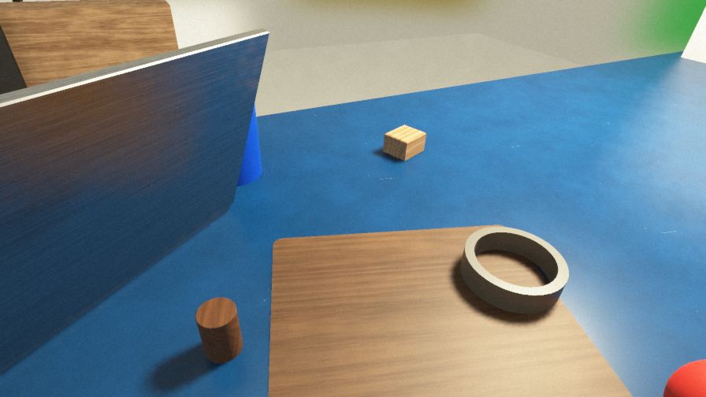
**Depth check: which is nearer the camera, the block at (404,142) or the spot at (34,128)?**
The spot at (34,128).

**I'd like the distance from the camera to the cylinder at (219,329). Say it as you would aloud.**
Twenty-eight centimetres.

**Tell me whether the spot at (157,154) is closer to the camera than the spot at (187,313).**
Yes.

